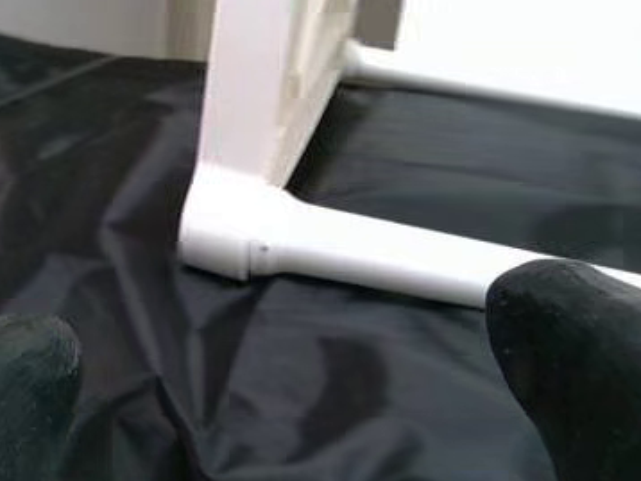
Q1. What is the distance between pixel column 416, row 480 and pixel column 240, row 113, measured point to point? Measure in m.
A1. That's roughly 0.201m.

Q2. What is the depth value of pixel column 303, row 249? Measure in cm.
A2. Estimated at 38.4cm.

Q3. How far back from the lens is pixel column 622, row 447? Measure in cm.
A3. 7.7cm, roughly.

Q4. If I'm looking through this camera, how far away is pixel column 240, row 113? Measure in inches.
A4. 14.9in from the camera.

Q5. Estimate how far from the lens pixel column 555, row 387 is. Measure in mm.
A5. Depth: 91mm.

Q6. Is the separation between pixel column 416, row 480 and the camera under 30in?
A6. Yes.

